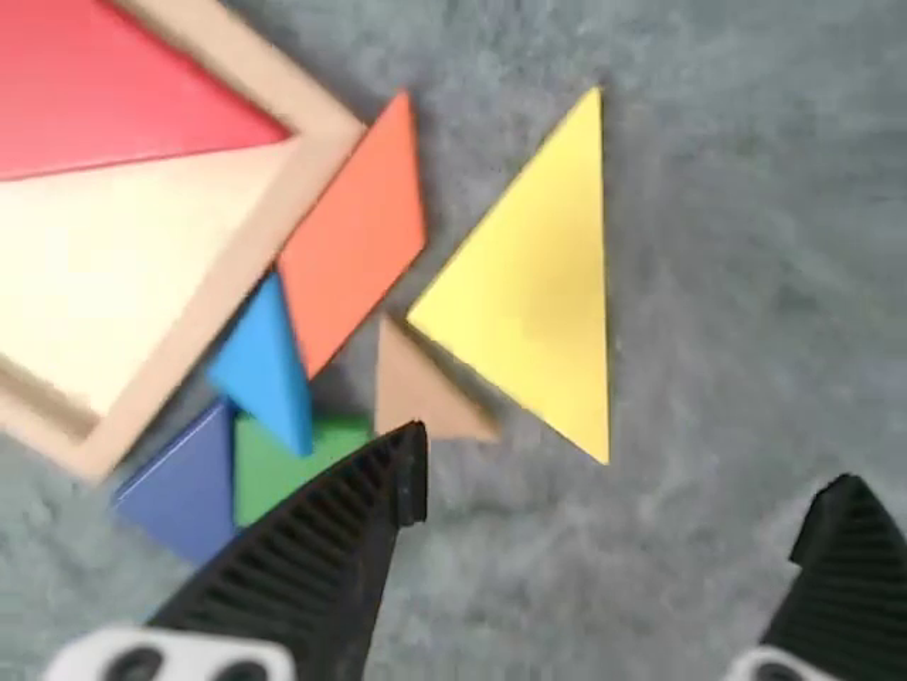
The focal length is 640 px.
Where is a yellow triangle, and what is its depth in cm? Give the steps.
Position in the image: (515, 305)
Endpoints: (437, 278), (604, 275)
Size in the image = √((604 − 437)² + (278 − 275)²) = 167 px
Actual size ≈ 4.1 cm
Distance from the camera = focal length × actual size ÷ size in the image = 640 × 4.1 ÷ 167 = 15.7 cm
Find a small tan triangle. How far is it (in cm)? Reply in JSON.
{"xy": [414, 389], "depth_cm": 17.2}
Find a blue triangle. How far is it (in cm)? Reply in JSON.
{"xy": [257, 369], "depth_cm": 16.2}
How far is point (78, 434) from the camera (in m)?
0.174
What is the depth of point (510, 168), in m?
0.151
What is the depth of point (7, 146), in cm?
14.1
